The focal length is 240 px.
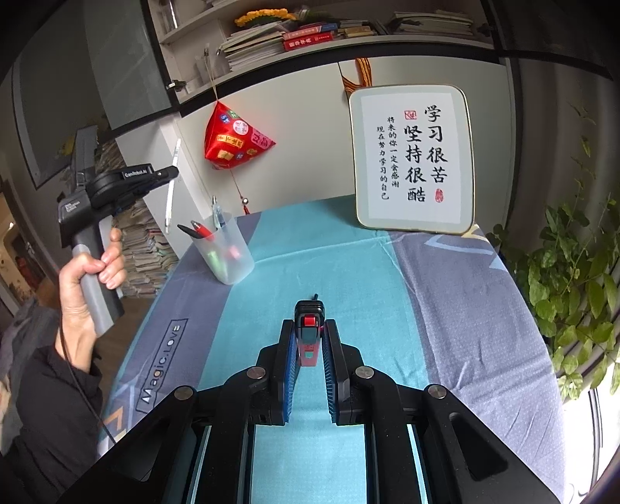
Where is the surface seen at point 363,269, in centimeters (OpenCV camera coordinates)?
(7.5, 0.6, 31.7)

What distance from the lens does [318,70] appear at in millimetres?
468

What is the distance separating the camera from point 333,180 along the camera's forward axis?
682mm

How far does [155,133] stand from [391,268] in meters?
0.756

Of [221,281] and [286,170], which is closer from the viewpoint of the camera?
[221,281]

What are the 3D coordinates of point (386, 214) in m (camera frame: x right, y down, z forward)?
(0.124, -0.080, 0.359)

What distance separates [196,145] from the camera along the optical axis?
2.091 ft

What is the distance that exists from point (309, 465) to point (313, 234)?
345mm

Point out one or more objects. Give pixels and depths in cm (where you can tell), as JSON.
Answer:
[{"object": "white pen", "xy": [169, 205]}, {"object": "framed calligraphy plaque", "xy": [412, 159], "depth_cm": 31.1}, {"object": "leafy plant", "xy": [570, 279]}, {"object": "red pouch", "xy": [236, 140], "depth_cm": 52.3}, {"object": "translucent pen cup", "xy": [229, 255], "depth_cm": 34.2}, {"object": "tablecloth", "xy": [426, 291], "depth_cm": 26.1}]

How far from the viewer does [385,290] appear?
28.0cm

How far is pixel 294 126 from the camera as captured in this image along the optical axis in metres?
0.585

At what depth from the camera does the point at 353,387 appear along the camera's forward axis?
0.076 meters

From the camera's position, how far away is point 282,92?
51.9cm

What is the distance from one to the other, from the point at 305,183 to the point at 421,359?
0.616m

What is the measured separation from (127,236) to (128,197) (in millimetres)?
1051

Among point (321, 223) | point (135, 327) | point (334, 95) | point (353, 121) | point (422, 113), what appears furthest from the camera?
point (135, 327)

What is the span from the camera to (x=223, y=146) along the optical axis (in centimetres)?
50.5

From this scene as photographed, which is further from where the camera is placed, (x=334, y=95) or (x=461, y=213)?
(x=334, y=95)
